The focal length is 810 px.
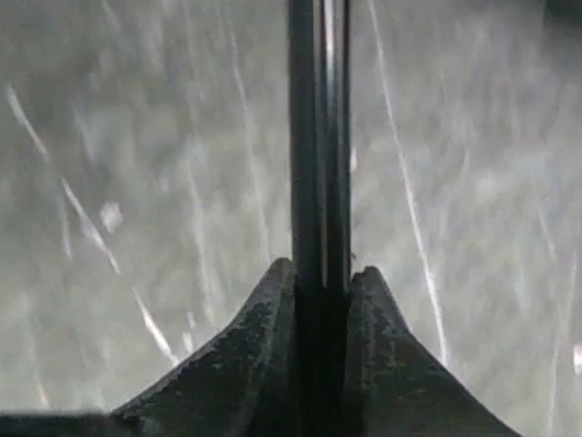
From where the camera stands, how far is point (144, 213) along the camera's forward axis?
1.124ft

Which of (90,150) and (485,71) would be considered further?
(485,71)

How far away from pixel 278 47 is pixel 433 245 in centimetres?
12.0

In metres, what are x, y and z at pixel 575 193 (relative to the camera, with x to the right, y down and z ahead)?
(0.154, -0.014, 0.423)

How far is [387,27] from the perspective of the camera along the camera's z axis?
0.40m

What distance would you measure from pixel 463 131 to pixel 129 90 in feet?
0.55

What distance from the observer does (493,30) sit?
42.0 cm

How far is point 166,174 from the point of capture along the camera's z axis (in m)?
0.35

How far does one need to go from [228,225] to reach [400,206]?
8.5cm

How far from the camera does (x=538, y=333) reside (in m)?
0.40

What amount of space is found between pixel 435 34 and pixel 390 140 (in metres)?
0.07

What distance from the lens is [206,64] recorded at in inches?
14.23

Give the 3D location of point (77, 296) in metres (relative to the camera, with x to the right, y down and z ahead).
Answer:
(-0.083, 0.030, 0.329)

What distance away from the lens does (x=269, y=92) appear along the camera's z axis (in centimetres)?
37.0

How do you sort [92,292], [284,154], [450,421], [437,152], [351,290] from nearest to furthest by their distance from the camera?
[450,421], [351,290], [92,292], [284,154], [437,152]

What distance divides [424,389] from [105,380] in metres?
0.26

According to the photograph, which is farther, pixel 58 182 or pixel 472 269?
pixel 472 269

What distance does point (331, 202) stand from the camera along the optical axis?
0.12 m

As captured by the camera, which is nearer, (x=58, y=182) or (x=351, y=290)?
(x=351, y=290)

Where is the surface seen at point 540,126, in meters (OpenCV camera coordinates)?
(0.134, -0.050, 0.422)

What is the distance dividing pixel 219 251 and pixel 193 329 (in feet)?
0.11

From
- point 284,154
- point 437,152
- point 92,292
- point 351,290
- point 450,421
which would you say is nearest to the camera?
point 450,421

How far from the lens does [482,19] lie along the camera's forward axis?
419mm
